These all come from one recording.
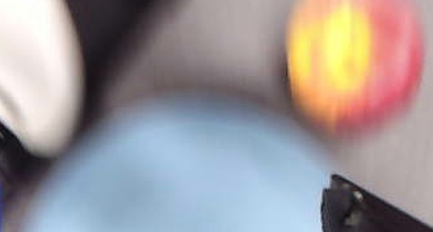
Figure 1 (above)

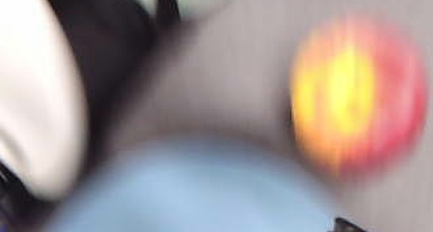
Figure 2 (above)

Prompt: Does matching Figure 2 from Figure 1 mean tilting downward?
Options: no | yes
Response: no

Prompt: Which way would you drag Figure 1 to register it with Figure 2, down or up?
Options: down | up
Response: down

